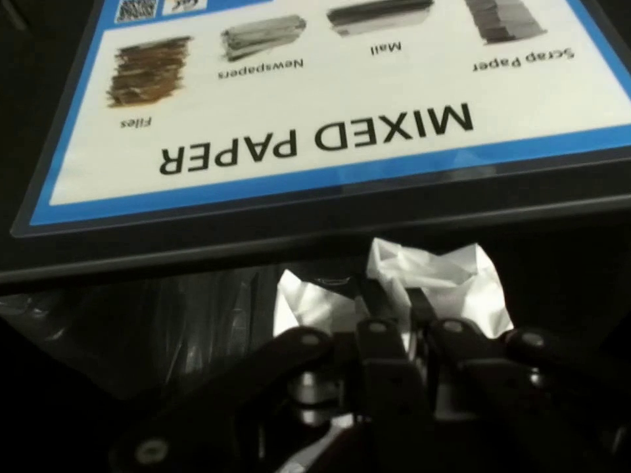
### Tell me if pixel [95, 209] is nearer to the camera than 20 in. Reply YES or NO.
YES

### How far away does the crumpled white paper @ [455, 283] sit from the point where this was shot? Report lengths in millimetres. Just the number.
162

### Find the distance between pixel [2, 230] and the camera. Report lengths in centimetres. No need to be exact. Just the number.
22

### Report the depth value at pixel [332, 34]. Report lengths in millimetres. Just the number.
274

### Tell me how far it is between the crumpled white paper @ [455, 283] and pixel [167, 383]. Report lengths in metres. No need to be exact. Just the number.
0.38

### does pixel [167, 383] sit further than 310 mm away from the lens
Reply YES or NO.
YES

